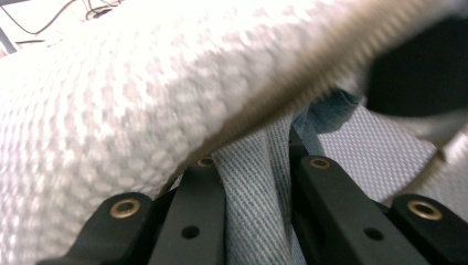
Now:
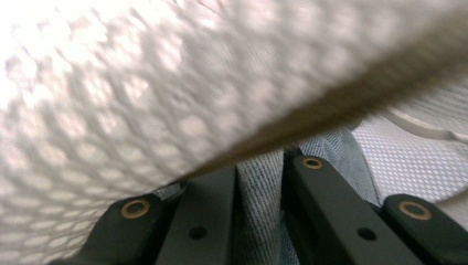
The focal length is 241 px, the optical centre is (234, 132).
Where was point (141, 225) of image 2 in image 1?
on the gripper
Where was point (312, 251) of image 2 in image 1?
on the gripper
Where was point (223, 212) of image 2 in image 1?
on the gripper
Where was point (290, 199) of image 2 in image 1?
on the gripper
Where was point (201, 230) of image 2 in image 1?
on the gripper
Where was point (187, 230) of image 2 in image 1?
on the gripper
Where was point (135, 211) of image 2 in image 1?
on the gripper
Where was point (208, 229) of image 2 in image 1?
on the gripper
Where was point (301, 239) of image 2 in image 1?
on the gripper
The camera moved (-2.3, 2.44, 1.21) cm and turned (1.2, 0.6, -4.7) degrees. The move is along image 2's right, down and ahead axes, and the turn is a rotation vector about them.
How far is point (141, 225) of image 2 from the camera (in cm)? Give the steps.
Match in image 1: it moves with the camera, so can't triangulate
Depth ~ 5.5 cm
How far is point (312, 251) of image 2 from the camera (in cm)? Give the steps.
Match in image 1: it moves with the camera, so can't triangulate
Depth ~ 6.4 cm
